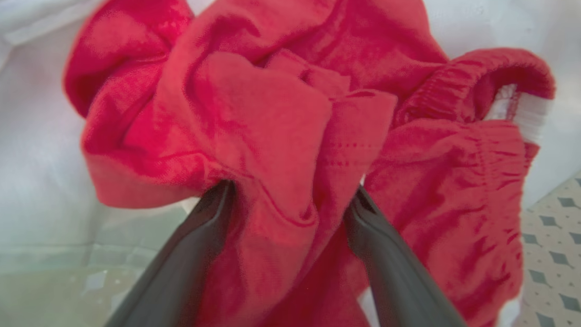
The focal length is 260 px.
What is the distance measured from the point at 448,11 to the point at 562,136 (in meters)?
0.09

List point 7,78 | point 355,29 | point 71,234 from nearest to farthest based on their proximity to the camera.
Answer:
1. point 7,78
2. point 71,234
3. point 355,29

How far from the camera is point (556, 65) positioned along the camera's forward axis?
4.77 inches

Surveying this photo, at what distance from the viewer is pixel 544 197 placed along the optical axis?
13.5cm

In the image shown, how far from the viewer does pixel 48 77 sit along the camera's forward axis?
0.216ft

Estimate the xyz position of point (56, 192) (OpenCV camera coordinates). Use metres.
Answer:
(-0.073, 0.009, 0.075)

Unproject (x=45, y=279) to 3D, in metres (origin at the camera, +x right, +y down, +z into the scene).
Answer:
(-0.083, 0.040, 0.079)

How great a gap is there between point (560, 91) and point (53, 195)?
21.9 centimetres

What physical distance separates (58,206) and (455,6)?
180 mm

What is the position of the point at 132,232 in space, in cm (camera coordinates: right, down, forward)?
(-6.4, 2.8, 10.0)

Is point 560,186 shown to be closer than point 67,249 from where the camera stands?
No

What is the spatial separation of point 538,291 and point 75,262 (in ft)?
0.64

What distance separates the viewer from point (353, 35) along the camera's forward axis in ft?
0.35

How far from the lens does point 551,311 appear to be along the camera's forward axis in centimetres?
10.7

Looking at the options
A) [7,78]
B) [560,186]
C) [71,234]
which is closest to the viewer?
[7,78]

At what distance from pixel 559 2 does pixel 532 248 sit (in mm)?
117

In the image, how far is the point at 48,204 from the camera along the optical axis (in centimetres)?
7.4

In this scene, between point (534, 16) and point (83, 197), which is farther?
point (534, 16)

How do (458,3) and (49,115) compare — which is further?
(458,3)

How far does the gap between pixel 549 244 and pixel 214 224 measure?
0.16 meters

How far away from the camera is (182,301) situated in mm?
60

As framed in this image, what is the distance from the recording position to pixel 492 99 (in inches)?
4.50

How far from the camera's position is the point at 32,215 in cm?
7.1
